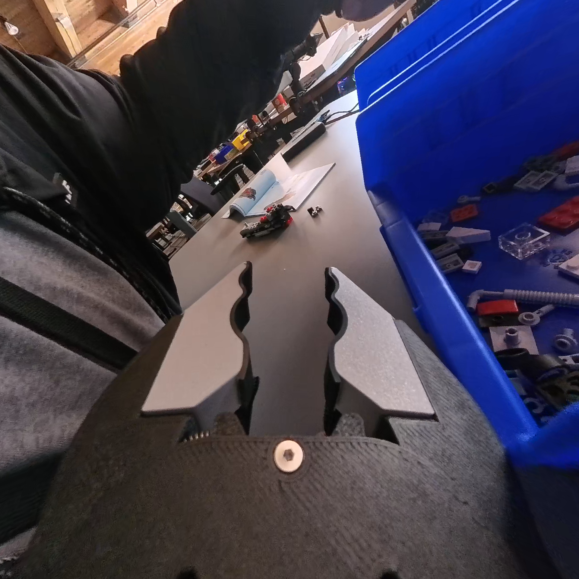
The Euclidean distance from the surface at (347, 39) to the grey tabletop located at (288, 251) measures 184.0 centimeters.
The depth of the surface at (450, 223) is 19.8 centimeters.
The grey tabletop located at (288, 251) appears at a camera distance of 34.0 centimeters.
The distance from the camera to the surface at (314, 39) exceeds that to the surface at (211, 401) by 122.7 centimeters.
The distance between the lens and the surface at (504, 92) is 16.2 centimeters.
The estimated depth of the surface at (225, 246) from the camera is 51.4 centimeters.
